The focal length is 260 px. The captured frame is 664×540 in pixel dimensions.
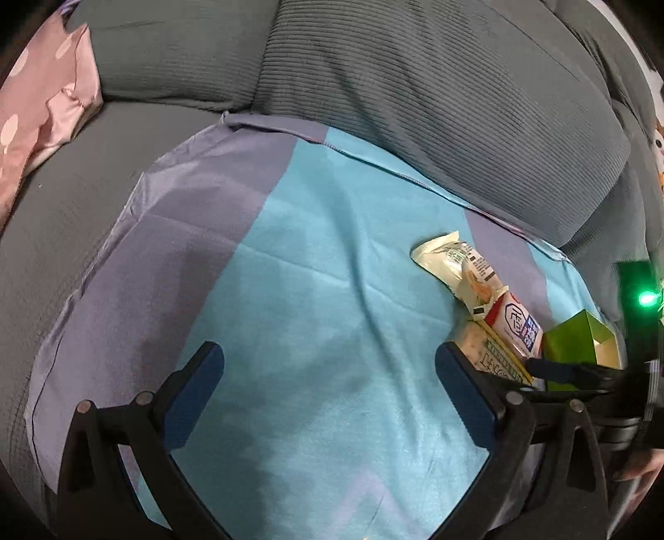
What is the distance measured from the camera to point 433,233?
261 millimetres

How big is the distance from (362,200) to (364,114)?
0.413 ft

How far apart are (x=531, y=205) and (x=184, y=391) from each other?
463 millimetres

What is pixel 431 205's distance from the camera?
29.2 centimetres

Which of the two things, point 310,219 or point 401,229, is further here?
point 401,229

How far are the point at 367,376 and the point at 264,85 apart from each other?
36.3 centimetres

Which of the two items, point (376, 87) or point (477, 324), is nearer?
point (477, 324)

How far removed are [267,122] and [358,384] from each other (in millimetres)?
314

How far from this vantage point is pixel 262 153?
0.253m

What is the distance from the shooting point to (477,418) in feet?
0.220

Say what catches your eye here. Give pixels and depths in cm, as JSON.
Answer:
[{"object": "blue-and-lilac cloth", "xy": [315, 299], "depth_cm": 17.4}]

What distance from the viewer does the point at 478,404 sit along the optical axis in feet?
0.224

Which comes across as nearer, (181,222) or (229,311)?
(229,311)

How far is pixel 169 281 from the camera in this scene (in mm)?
149

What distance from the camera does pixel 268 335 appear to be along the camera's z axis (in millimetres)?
150

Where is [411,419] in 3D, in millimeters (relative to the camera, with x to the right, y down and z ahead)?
(52, 97, 142)

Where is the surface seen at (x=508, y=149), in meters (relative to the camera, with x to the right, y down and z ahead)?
(0.237, -0.164, 0.252)

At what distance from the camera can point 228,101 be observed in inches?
10.89
